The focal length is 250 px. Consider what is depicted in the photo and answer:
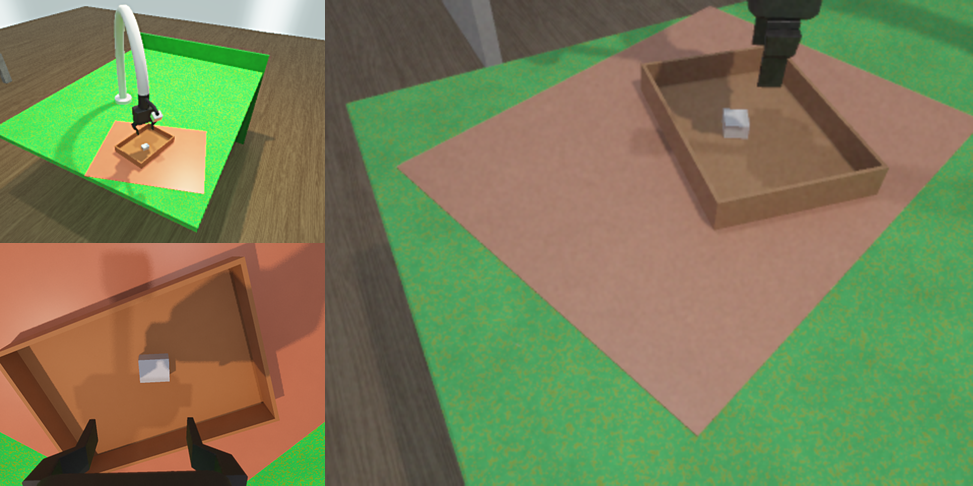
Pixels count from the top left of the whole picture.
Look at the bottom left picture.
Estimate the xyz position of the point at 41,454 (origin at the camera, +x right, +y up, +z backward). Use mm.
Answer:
(-137, -103, -280)

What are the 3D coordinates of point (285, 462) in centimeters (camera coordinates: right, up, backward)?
(14.8, -11.8, -29.6)

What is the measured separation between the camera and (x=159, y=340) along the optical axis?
224 millimetres

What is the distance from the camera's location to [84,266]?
19.9 centimetres

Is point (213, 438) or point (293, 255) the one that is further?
point (213, 438)

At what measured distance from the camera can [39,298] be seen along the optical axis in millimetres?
208

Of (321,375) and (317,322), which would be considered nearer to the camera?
(317,322)

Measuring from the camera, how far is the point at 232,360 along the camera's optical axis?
234mm

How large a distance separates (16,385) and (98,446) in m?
0.109

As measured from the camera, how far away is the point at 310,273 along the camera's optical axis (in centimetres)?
20.7

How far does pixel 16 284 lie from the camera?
0.203 metres

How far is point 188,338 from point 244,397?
86 mm

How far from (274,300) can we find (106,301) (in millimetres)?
146

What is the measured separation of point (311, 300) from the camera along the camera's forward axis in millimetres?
216

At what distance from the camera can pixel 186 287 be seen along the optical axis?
0.205 metres

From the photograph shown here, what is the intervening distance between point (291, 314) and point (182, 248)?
0.371 feet

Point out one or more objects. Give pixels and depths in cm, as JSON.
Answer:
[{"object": "block", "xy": [154, 367], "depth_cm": 21.9}, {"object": "tray", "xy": [108, 374], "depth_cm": 23.6}]

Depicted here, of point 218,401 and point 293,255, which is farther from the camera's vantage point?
point 218,401
